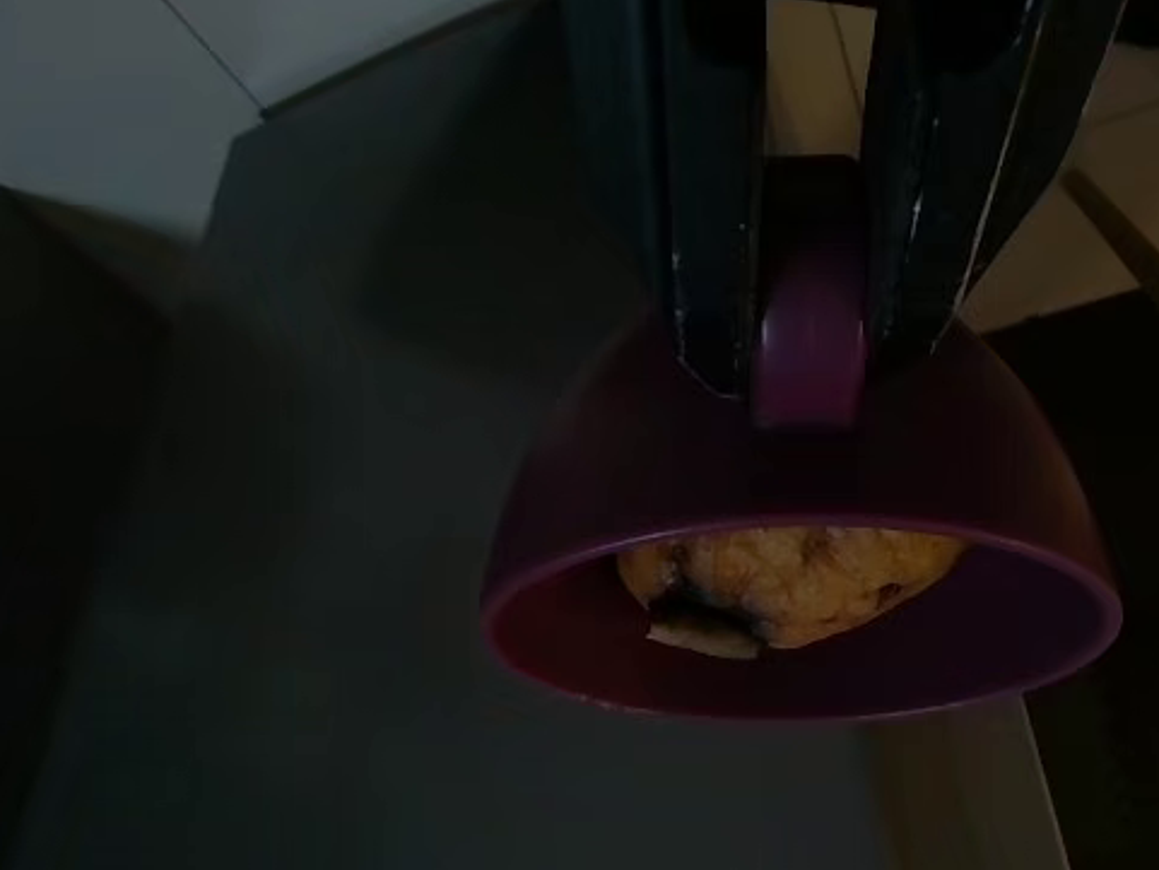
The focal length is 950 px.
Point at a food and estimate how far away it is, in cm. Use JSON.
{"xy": [724, 594], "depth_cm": 15.9}
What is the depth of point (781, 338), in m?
0.088
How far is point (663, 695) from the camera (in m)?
0.179
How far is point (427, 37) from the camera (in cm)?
91.0
